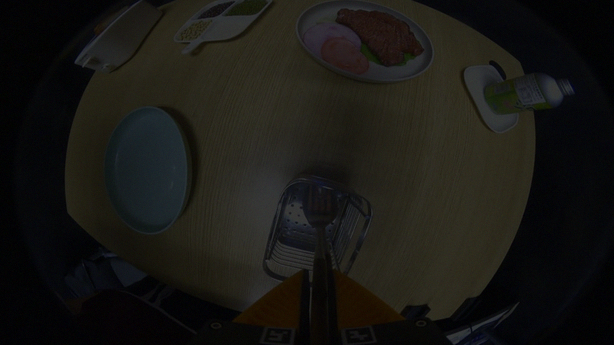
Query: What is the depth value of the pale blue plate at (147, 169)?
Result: 25.4 cm.
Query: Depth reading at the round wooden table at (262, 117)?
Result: 25.3 cm.
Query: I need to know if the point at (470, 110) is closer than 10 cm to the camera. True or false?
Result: False.
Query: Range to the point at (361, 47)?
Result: 23.3 cm.
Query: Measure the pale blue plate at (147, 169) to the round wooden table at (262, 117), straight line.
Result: 20.5 cm.
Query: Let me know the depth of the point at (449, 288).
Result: 25.5 cm.
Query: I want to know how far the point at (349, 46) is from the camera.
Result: 22.7 cm.
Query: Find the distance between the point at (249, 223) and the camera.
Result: 26.0 cm.
